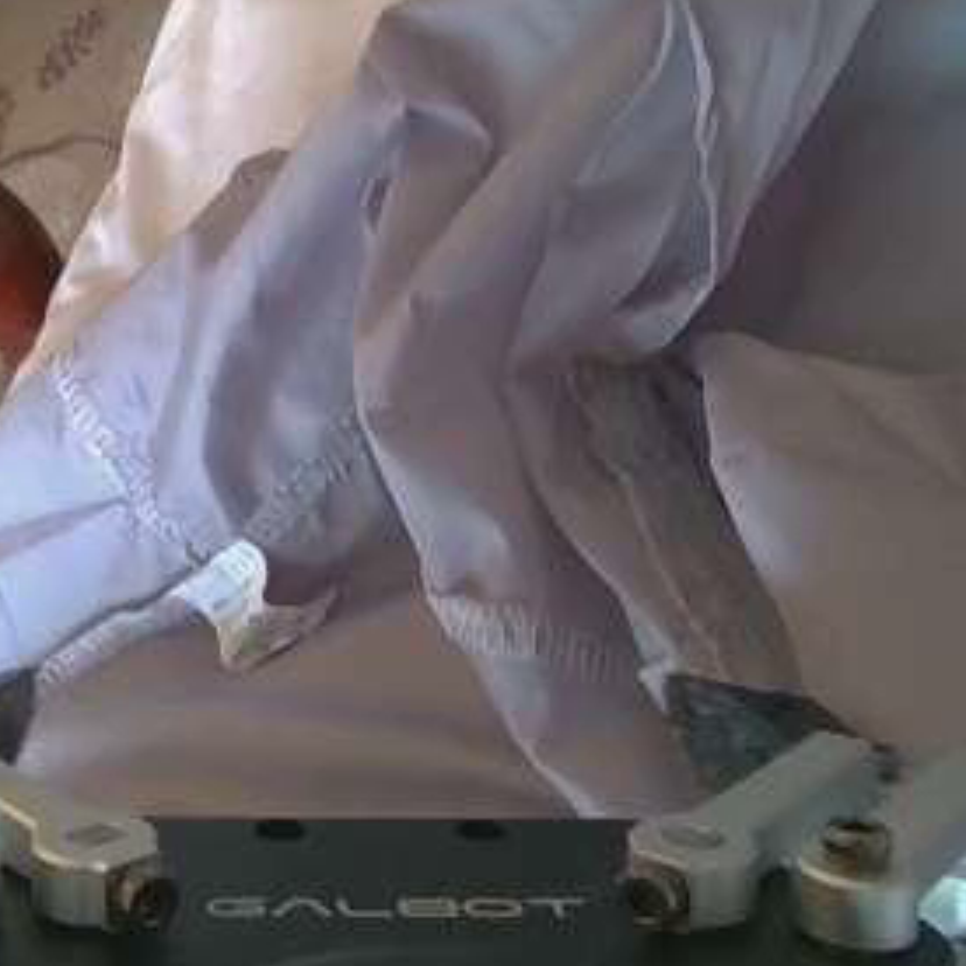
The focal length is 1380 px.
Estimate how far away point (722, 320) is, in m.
0.29
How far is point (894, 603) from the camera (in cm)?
21.3
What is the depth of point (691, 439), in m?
0.27
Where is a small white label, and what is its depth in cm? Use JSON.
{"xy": [222, 586], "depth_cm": 32.6}
